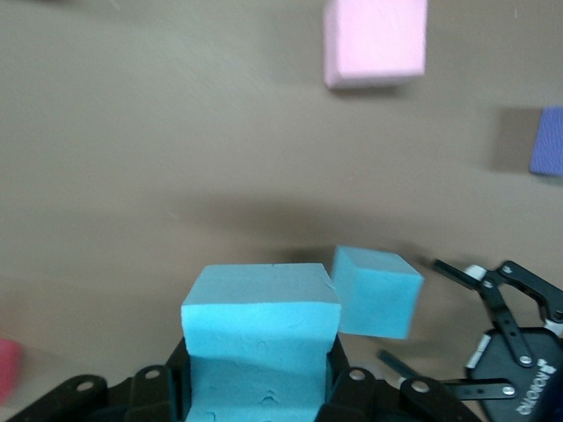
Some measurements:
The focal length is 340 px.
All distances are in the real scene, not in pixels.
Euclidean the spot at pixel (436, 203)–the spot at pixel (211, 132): 22 cm
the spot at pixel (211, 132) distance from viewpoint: 30 cm
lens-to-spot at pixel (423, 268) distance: 34 cm
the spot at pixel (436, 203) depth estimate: 33 cm
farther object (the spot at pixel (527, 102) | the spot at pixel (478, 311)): The spot at pixel (478, 311)
